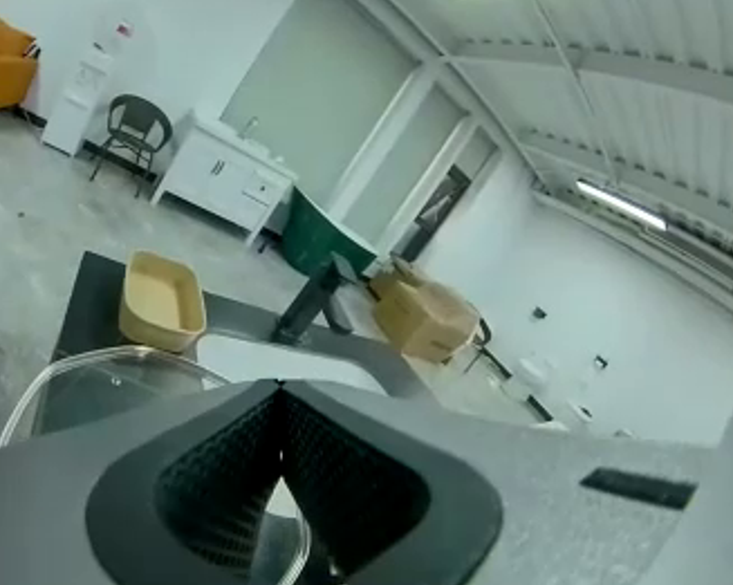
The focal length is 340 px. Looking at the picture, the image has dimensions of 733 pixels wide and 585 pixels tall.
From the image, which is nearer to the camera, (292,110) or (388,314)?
(292,110)

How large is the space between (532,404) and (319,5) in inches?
214.26

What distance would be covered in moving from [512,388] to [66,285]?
5062 mm

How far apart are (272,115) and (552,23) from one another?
2.591m

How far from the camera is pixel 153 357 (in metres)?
0.374

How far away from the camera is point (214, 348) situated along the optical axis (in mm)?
503

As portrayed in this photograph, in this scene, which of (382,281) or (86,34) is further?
(382,281)

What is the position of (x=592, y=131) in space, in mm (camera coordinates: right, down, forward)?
(2530, -1574, 3213)

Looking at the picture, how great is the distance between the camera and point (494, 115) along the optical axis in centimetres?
404.3

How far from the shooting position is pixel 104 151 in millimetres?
1921

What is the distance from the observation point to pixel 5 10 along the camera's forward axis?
1.044m

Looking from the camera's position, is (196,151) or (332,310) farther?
(196,151)

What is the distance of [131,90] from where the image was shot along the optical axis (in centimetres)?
202.0

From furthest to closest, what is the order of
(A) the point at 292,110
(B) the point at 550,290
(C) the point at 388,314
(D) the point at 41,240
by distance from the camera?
(B) the point at 550,290 > (C) the point at 388,314 > (A) the point at 292,110 > (D) the point at 41,240

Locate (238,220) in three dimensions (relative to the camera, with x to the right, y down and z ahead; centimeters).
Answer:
(-111.7, -61.6, 278.6)

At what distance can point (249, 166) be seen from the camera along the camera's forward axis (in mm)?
2534

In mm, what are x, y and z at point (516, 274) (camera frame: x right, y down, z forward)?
(2467, -231, 5605)

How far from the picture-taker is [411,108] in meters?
3.481

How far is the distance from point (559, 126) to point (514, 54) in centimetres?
136.4

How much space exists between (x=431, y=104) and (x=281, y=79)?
74.30 inches

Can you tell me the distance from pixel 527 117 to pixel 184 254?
13.872 ft

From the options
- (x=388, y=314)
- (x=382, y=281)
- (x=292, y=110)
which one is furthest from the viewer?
(x=382, y=281)

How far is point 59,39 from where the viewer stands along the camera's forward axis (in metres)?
1.451
